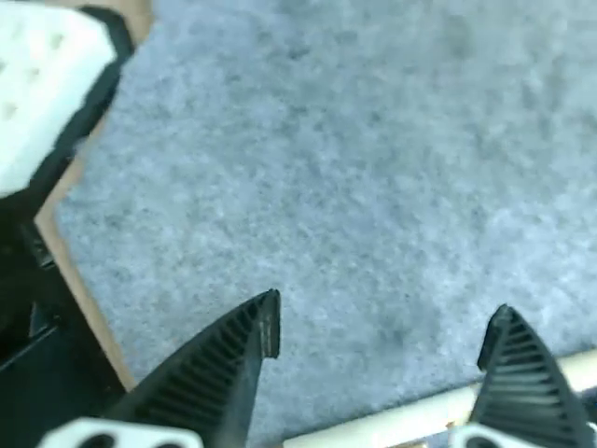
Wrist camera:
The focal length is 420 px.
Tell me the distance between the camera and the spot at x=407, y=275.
Its depth is about 13.1 centimetres.
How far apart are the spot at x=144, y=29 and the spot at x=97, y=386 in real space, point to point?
About 11.5 centimetres apart.
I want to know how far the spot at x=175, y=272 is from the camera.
Its depth is about 13.2 centimetres.
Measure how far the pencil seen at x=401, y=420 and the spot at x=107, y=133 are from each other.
Close to 12.6 centimetres.
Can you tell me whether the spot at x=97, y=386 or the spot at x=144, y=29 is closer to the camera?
That's the spot at x=144, y=29.
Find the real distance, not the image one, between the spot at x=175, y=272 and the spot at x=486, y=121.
About 10.3 centimetres, straight-line.
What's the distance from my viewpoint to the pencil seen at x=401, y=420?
Close to 13.4 centimetres.
